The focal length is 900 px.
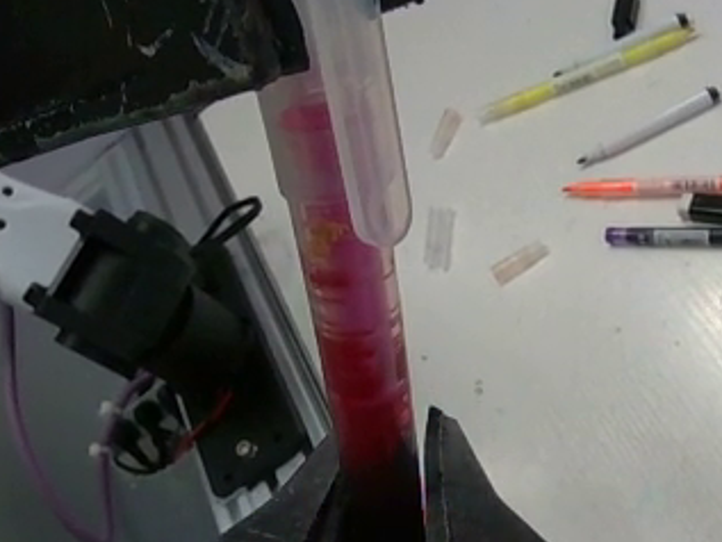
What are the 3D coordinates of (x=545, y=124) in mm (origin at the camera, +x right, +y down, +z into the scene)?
(118, -93, 568)

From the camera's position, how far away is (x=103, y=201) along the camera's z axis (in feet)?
2.60

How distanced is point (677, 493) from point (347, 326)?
36.6cm

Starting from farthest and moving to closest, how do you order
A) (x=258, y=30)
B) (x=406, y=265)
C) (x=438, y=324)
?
(x=406, y=265) → (x=438, y=324) → (x=258, y=30)

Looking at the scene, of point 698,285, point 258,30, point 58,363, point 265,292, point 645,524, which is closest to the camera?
point 258,30

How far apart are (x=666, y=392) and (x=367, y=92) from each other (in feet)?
1.29

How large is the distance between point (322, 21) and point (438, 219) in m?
0.50

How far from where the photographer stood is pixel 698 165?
0.49 m

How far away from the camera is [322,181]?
0.09 metres

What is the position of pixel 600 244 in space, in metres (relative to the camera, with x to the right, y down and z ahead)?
(0.136, -0.015, 0.502)

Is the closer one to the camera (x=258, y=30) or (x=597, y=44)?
(x=258, y=30)

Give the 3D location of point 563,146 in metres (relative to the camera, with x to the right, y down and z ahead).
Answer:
(0.126, -0.077, 0.551)

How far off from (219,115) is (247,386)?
11.15 inches

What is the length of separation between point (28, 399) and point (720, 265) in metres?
0.53

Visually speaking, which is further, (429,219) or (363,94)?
(429,219)

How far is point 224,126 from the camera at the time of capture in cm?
76.2

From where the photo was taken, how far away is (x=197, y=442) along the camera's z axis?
583 mm

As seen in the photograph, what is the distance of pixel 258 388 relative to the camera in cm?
57.7

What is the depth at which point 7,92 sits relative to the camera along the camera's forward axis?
0.10 m

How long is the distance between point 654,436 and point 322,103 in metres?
0.39

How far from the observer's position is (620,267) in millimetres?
488

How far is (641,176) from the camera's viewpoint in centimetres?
50.9

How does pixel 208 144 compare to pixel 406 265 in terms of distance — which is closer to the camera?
pixel 406 265
